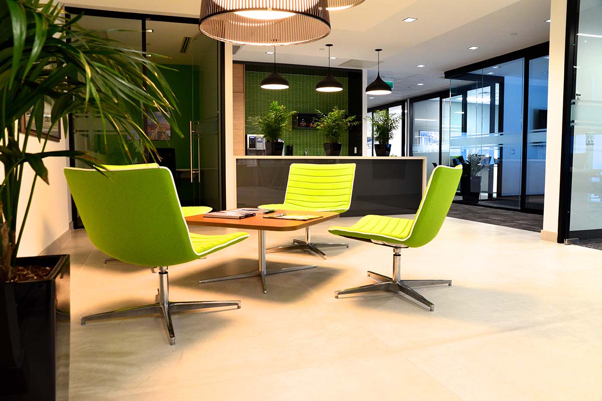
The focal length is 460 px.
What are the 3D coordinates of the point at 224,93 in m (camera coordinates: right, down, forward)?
(-1.06, -1.48, 6.35)

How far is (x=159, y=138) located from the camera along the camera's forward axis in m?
7.23

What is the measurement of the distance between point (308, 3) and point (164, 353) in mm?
1932

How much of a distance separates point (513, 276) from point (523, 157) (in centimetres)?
539

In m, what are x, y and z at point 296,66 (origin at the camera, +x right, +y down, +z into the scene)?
(-0.09, -2.85, 9.70)

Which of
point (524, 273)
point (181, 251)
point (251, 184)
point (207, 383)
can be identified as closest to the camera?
point (207, 383)

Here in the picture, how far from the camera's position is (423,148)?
13.7 metres

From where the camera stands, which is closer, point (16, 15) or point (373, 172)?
point (16, 15)

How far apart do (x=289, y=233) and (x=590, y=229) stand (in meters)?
3.47

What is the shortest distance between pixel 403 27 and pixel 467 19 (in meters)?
0.86

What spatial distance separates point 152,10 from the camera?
18.6 ft

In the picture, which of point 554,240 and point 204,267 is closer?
point 204,267

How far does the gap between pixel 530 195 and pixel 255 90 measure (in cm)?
582

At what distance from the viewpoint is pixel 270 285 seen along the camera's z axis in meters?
3.26

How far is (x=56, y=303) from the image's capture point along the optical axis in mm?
1345

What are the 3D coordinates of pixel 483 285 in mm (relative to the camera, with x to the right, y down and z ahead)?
(1312, 614, 3279)

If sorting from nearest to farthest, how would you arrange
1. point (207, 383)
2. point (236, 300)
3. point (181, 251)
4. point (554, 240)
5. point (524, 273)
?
1. point (207, 383)
2. point (181, 251)
3. point (236, 300)
4. point (524, 273)
5. point (554, 240)

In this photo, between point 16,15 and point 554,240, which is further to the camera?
point 554,240

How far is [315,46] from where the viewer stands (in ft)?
25.4

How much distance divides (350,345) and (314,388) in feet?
1.51

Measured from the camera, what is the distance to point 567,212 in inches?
199

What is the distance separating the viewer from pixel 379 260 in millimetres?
4059

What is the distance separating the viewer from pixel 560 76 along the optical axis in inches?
197
